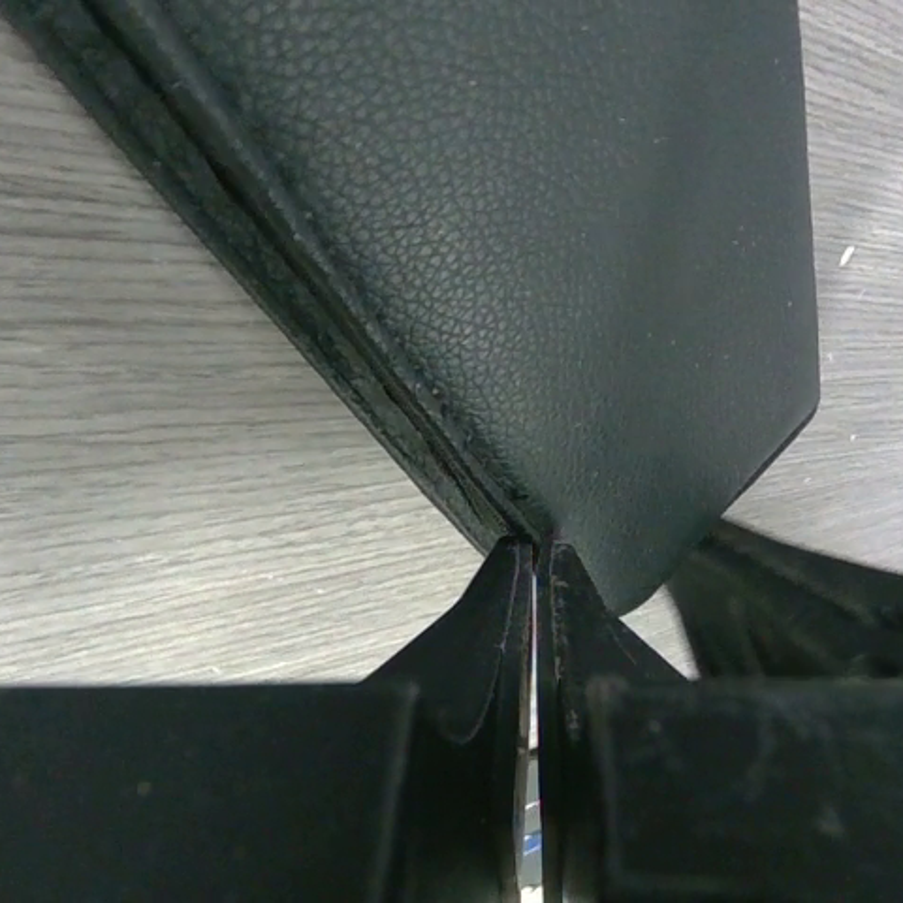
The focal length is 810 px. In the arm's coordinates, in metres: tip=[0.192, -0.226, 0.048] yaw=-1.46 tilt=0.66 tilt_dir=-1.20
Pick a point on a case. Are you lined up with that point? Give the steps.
Case: pixel (574, 245)
Spot straight below the gripper: (477, 504)
Gap right in the picture ≈ 0.027 m
Gap up in the picture ≈ 0.044 m
Picture right, in the arm's axes = (cos(yaw), sin(yaw)) = (cos(-1.46), sin(-1.46)) = (0.111, -0.994)
Picture up, in the arm's axes = (-sin(yaw), cos(yaw)) = (0.994, 0.111)
Move = gap right · picture right + gap up · picture up = 0.027 · (0.111, -0.994) + 0.044 · (0.994, 0.111) = (0.047, -0.022) m
Goal = tip + move = (0.192, -0.226) + (0.047, -0.022) = (0.239, -0.248) m
Distance to move = √(0.047² + (-0.022)²) = 0.052 m
Lined up (within 0.02 m)? 0.052 ≥ 0.02, so no
